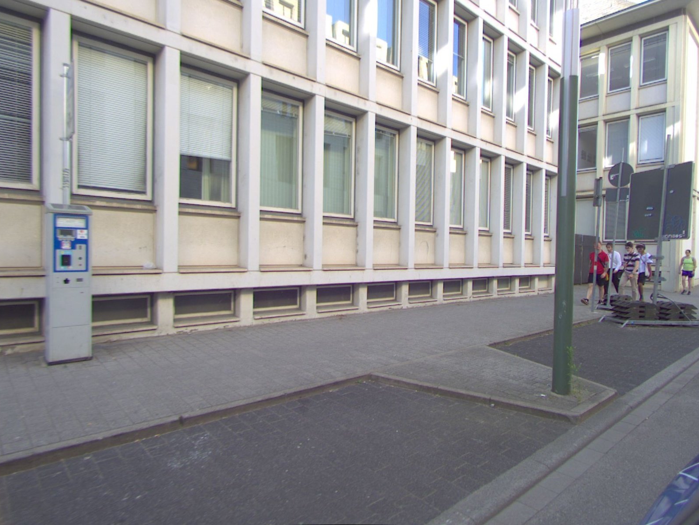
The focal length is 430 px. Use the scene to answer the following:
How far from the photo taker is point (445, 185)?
10294 mm

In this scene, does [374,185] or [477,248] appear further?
[477,248]

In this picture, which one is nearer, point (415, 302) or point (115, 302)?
point (115, 302)

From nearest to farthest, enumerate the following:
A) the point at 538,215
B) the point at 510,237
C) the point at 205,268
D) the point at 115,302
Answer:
the point at 115,302 → the point at 205,268 → the point at 510,237 → the point at 538,215

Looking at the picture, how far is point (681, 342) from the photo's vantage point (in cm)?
778

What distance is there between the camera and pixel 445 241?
10.3 m

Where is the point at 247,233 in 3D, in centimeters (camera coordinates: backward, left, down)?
(-684, 160, -43)

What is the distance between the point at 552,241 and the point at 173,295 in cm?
1277

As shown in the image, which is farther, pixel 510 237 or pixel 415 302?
pixel 510 237

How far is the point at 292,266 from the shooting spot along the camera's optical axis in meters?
7.35

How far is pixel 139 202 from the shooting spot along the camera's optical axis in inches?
236

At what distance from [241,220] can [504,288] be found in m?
8.66

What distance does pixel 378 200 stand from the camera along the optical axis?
9742 millimetres

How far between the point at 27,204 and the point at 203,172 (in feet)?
8.13

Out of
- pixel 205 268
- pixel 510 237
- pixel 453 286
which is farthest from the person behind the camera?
pixel 510 237

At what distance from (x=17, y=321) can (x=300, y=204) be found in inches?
174

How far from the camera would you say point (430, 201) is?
10407 millimetres

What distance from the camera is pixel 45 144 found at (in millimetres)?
5173

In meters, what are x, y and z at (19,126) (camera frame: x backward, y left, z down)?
(-5.08, 3.91, -1.55)

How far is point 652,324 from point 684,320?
2.52ft

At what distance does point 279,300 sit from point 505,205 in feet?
26.8

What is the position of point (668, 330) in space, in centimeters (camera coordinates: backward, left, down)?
(-881, -641, 132)

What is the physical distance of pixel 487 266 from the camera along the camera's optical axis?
11.6 m
